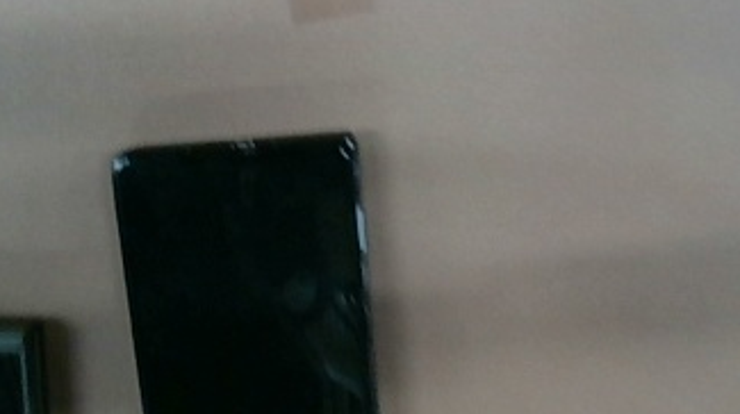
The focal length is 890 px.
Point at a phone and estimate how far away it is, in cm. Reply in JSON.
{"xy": [244, 233], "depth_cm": 25.2}
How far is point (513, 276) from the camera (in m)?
0.271
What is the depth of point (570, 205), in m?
0.266
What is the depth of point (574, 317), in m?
0.274
